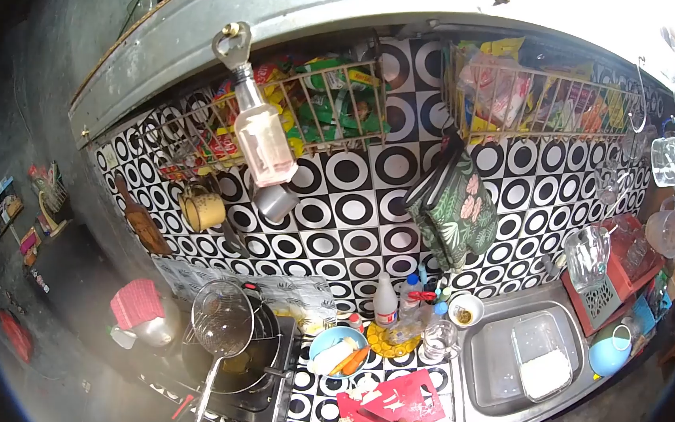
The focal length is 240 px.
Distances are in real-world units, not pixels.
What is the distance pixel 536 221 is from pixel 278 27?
2.316ft

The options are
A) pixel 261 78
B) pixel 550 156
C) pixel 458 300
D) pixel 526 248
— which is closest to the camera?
pixel 261 78

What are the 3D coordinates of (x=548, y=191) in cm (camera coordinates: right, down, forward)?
(53.0, -3.8, 43.8)

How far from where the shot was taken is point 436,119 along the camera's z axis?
0.40 metres

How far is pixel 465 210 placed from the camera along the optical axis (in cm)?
37.8

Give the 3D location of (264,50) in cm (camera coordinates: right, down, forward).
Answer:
(-13.2, -28.2, 35.1)

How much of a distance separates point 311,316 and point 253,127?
2.524 feet

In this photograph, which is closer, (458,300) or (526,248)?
(526,248)

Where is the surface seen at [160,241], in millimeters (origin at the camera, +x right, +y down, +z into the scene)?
(-646, 122, 713)

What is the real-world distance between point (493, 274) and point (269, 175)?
2.400 feet

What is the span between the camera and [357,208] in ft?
1.78

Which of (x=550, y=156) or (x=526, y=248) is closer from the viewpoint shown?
(x=550, y=156)

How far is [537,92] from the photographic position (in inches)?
8.44

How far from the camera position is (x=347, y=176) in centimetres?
50.1

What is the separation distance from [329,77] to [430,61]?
0.713 ft

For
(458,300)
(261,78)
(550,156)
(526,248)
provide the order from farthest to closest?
(458,300), (526,248), (550,156), (261,78)

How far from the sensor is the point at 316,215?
1.867ft

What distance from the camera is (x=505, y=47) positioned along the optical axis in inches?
7.68

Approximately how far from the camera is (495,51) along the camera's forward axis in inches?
7.82

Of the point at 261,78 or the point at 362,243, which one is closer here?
the point at 261,78

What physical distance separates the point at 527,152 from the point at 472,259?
0.33m

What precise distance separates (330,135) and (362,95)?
68mm

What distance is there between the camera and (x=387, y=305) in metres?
0.65
